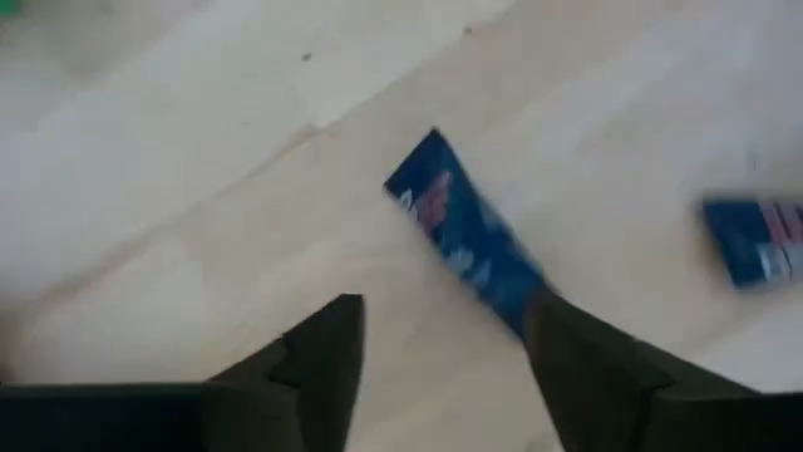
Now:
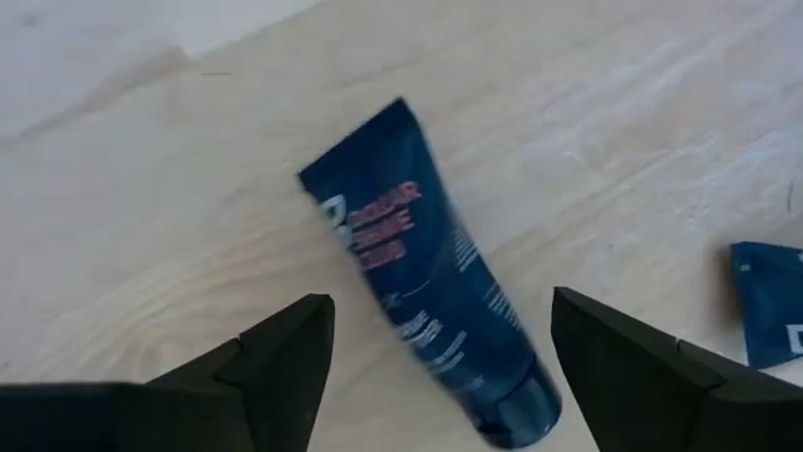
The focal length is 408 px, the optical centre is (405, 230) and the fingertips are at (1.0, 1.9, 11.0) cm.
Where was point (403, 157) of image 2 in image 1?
[441, 163]
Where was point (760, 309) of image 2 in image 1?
[736, 249]
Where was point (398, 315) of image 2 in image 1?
[447, 250]
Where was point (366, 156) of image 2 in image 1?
[421, 165]
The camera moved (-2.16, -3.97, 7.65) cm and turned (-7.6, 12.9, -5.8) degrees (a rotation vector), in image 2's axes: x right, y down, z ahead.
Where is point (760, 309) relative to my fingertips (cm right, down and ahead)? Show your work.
In image 1: (736, 249)
Lens distortion: small
Without the rotation = (736, 249) rotated by (7.6, -12.9, 5.8) degrees = (604, 220)
Parallax in x = 604 - 760 = -156 px
Pixels from centre = 604 - 405 = 199 px
Depth = (focal length × move right - pixels from centre × move ahead) / parallax = (408 × (-2.16) - 199 × 7.65) / (-156) = (-881.28 - 1522.35) / (-156) = -2403.63 / (-156) = 15.4 cm
Right of the camera ≈ 13.6 cm
Down from the camera ≈ 3.0 cm
From the fingertips = (right, down, depth) - fingertips = (13.6, 3.0, 15.4) - (1.0, 1.9, 11.0) = (12.6, 1.1, 4.4) cm
Would closing now pinch that exact spot? no
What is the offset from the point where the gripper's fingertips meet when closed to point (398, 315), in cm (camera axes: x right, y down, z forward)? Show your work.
In image 1: (447, 250)
Lens distortion: small
Without the rotation = (447, 250) rotated by (7.6, -12.9, 5.8) degrees = (355, 195)
Parallax in y = 195 - 315 = -120 px
Pixels from centre = 195 - 230 = -35 px
Depth = (focal length × move down - pixels from centre × move ahead) / parallax = (408 × (-3.97) - (-35) × 7.65) / (-120) = (-1619.76 - (-267.75)) / (-120) = -1352.01 / (-120) = 11.3 cm
Right of the camera = (x - centre x) × depth / focal length = (398 - 405) × 11.3 / 408 = -0.2 cm
Down from the camera = (y - centre y) × depth / focal length = (315 - 230) × 11.3 / 408 = 2.4 cm
From the fingertips = (right, down, depth) - fingertips = (-0.2, 2.4, 11.3) - (1.0, 1.9, 11.0) = (-1.2, 0.5, 0.3) cm
Would closing now pinch that exact spot? yes
